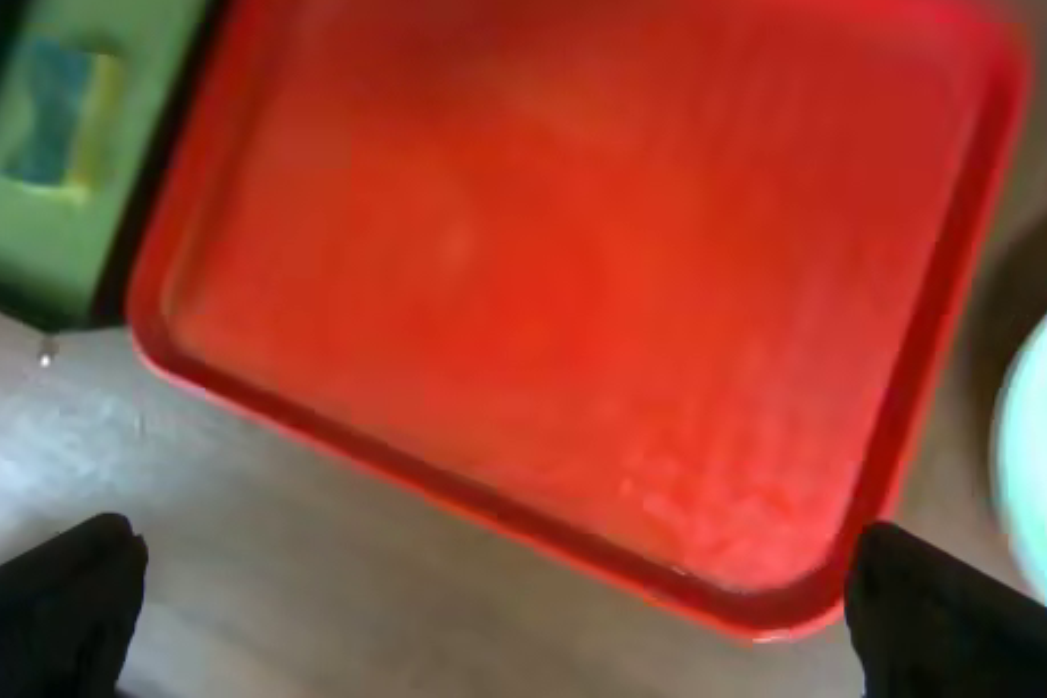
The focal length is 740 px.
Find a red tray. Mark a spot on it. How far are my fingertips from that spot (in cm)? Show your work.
Where the fingertips would meet: pixel (489, 556), depth ≈ 9.5 cm
Red tray: pixel (580, 188), depth ≈ 37.8 cm
Forward = object depth - fingertip depth = 37.8 - 9.5 = 28.3 cm
Right of the fingertips ≈ 4.6 cm
Down from the fingertips ≈ -8.4 cm
Straight-line distance = √(forward² + right² + down²) = √(28.3² + 4.6² + (-8.4)²) = 29.9 cm
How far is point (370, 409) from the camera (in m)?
0.393
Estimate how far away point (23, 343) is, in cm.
47.4
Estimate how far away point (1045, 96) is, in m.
0.324
